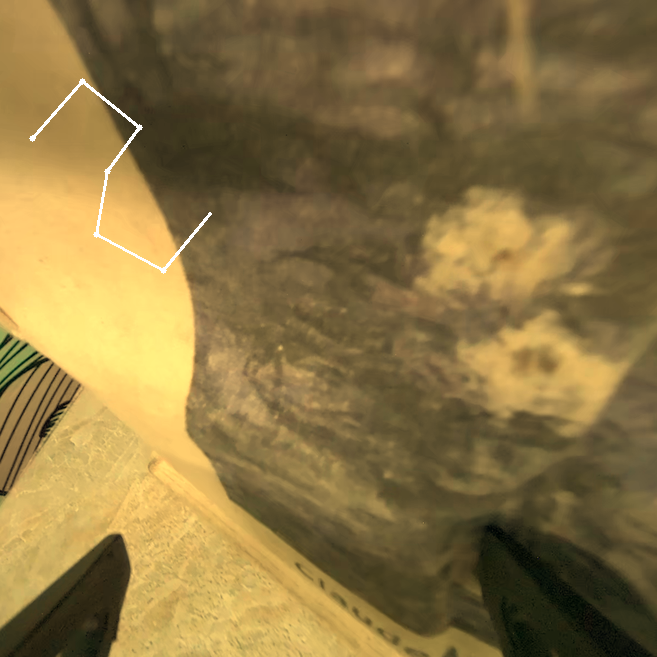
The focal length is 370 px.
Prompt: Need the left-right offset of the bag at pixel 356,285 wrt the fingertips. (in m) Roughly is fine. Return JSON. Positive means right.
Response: {"right_m": 0.01}

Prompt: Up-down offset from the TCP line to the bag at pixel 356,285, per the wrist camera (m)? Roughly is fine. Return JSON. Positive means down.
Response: {"down_m": -0.07}

